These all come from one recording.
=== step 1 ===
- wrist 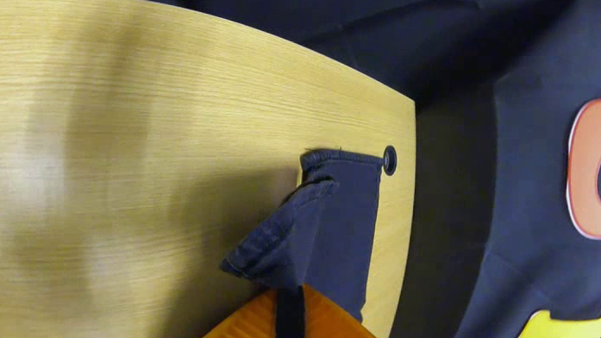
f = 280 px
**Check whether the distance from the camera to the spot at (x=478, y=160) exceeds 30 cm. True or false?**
True

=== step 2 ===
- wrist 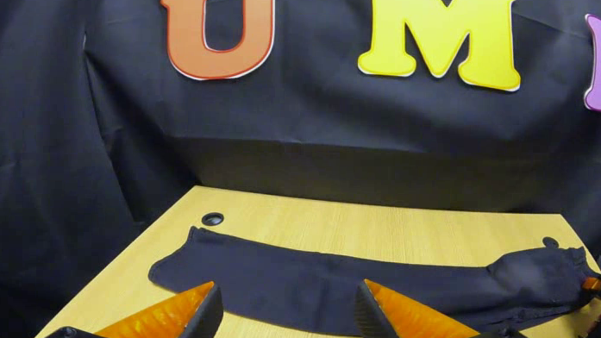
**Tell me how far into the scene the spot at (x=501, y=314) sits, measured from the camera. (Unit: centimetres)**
That's 31.1 cm.

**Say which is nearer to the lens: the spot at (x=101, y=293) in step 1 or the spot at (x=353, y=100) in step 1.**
The nearer one is the spot at (x=101, y=293) in step 1.

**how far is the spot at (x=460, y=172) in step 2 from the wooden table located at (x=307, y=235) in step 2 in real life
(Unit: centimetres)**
My estimate is 39.8 cm.

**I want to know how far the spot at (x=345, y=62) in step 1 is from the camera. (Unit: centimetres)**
It's about 66.3 cm away.

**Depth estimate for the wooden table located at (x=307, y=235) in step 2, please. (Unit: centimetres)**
Its depth is about 59.8 cm.

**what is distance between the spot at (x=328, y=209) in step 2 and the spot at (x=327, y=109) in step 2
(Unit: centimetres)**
Just about 29.3 cm.

